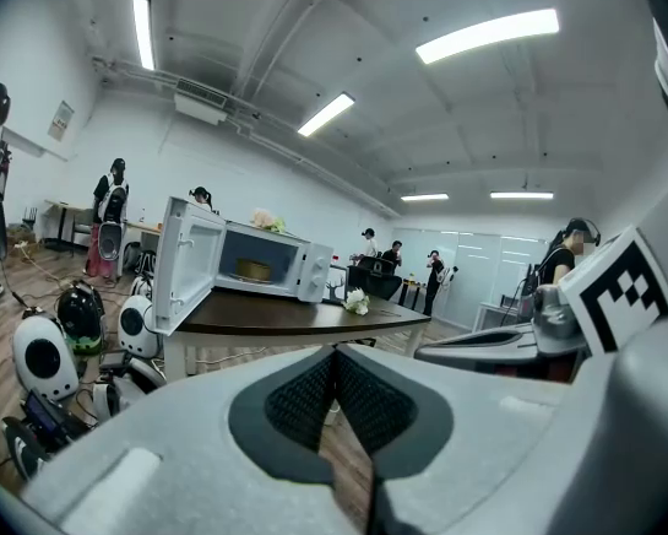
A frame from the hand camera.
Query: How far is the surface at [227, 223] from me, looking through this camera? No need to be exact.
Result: 0.6 meters
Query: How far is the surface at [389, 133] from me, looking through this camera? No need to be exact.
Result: 3.2 meters
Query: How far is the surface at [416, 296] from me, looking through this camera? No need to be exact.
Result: 4.6 meters
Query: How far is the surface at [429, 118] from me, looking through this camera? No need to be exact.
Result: 2.5 meters
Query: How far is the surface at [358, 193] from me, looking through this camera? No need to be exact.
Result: 4.5 meters
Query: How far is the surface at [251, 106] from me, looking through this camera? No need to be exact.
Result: 2.2 meters
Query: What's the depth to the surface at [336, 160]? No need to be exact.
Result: 3.9 meters
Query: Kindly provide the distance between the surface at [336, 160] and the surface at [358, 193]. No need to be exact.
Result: 1.0 meters
